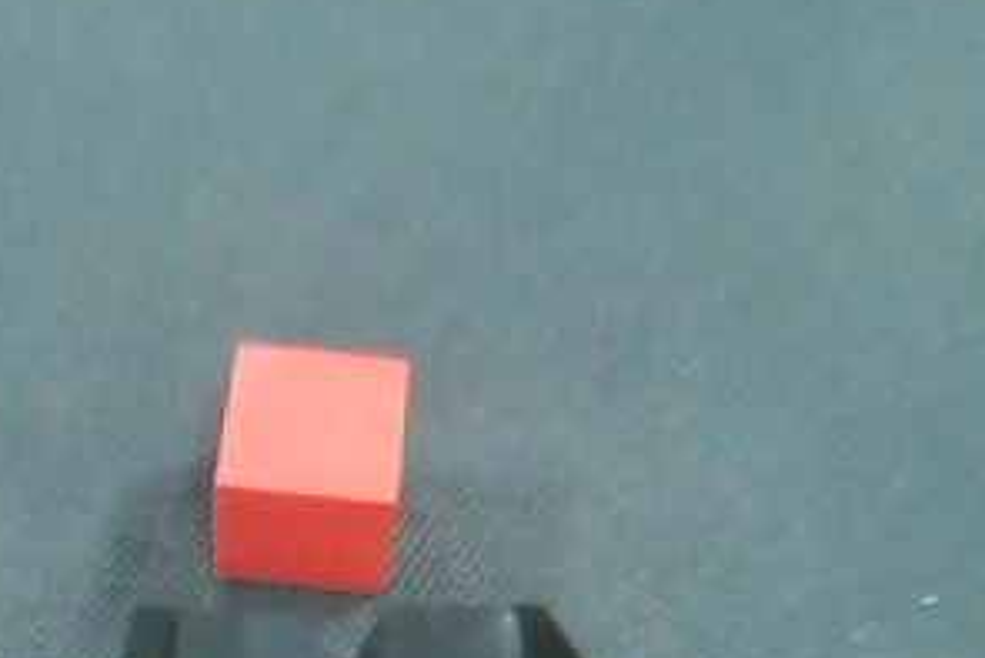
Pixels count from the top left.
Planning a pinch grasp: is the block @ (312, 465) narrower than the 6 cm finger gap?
yes
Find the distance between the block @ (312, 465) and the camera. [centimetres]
30
